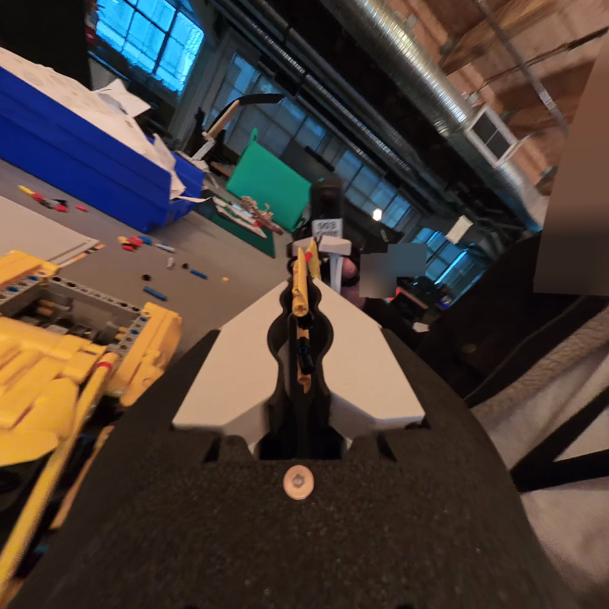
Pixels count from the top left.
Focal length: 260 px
**how much farther is the blue bin located at [82, 165] compared to point [348, 418]**
26.7 centimetres

**how much farther is the half-built yellow car located at [59, 356] compared to point [122, 592]**
7.0 centimetres

**how much farther is point [422, 310] compared to the slim yellow beam located at [300, 290]**
312.9 centimetres

**how much farther is the grey worktop located at [230, 260] compared to point [586, 361]**
28.7 centimetres

**how much farther is point [507, 61] compared to point [371, 337]**
283.8 centimetres

**how far the grey worktop located at [230, 260] from the blue bin located at [82, 165]**
25.0 centimetres

**Give me the range from the camera to point [566, 38].**
240.8 centimetres

**Give an estimate of the distance between the half-built yellow car located at [59, 356] and the slim yellow beam located at [300, 290].**
10.6 centimetres

